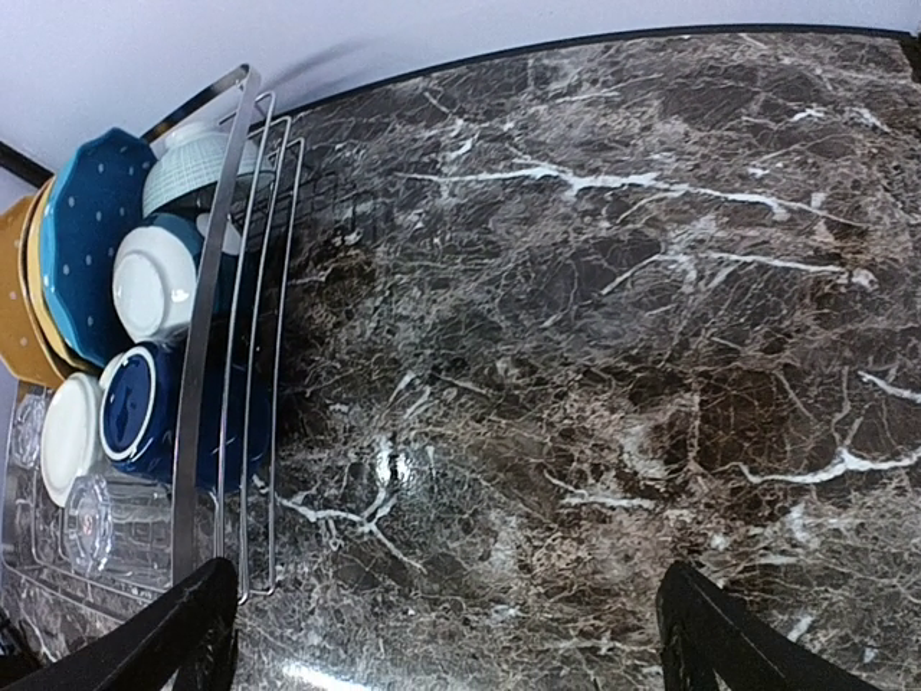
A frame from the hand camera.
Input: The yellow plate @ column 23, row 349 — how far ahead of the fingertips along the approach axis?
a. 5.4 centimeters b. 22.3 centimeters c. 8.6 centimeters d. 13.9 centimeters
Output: b
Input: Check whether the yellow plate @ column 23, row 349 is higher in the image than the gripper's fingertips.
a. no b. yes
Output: b
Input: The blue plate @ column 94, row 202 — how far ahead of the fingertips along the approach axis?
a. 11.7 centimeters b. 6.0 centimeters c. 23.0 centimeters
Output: c
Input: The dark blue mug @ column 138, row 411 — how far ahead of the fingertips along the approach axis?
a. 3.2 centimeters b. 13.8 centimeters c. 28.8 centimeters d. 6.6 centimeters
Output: b
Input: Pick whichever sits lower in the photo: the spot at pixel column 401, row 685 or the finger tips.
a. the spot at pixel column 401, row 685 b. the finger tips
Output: a
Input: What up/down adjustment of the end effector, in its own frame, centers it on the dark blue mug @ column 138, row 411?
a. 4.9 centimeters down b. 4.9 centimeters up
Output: a
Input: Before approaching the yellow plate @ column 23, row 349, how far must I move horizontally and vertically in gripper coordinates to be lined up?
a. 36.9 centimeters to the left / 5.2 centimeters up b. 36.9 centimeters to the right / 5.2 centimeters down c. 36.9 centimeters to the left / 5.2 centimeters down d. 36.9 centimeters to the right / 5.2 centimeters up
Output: c
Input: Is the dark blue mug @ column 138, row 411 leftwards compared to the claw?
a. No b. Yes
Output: b
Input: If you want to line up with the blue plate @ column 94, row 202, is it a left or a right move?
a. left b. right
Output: a
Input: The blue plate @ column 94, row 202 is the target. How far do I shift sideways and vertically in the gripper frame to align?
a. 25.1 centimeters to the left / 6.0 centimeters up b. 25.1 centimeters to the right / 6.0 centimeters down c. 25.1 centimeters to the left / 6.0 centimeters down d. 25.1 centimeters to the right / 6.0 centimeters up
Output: a
